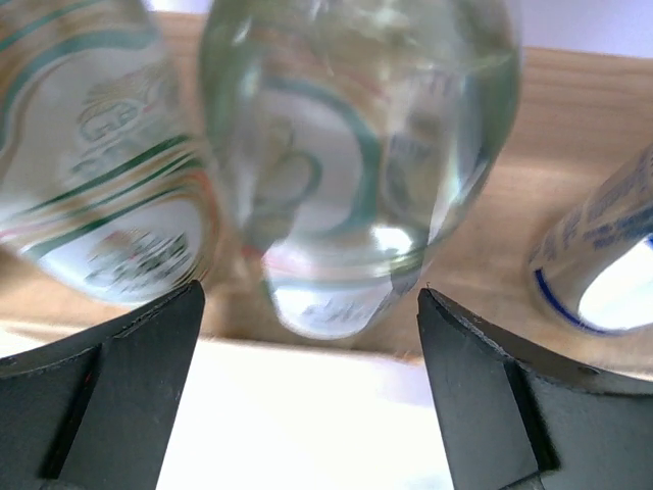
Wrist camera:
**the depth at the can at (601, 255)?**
13.9 centimetres

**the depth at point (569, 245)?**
15.3 centimetres

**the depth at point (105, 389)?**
8.5 centimetres

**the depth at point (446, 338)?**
11.5 centimetres

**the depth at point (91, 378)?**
8.0 centimetres

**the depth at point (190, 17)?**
24.7 centimetres

